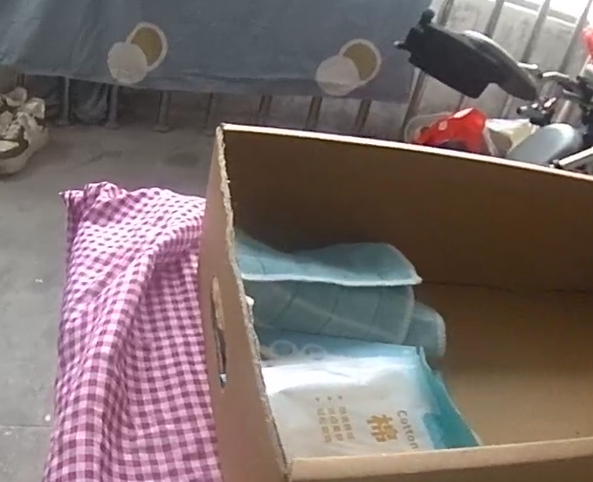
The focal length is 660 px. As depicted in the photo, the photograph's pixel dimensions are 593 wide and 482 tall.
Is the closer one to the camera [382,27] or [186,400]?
[186,400]

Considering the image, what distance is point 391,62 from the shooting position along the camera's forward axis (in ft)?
5.692

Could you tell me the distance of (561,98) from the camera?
4.878 feet

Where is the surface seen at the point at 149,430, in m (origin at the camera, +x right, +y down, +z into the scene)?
(-0.081, 0.097, 0.334)

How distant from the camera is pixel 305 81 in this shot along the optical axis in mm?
1738

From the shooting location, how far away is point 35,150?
153.4 cm

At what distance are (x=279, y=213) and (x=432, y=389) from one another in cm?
16.0

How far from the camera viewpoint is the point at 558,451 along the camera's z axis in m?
0.215

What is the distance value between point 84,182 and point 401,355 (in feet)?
4.164

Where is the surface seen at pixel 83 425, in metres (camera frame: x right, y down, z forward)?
(-0.106, 0.084, 0.300)

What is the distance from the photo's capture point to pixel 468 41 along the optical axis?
4.138 ft

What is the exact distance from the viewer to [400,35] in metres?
1.694

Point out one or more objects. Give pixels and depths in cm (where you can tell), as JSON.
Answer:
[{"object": "open cardboard box", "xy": [573, 451], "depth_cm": 21.6}, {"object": "pink checked cloth", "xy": [127, 347]}, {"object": "white cotton-swab pack", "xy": [355, 416], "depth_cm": 32.4}, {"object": "folded teal towel", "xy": [328, 285], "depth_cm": 38.7}]

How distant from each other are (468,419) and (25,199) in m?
1.253

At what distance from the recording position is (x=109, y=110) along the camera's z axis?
1.734 meters

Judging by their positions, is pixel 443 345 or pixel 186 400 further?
pixel 443 345

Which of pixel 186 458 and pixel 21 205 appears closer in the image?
pixel 186 458

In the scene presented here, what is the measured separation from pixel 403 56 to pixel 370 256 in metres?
1.411
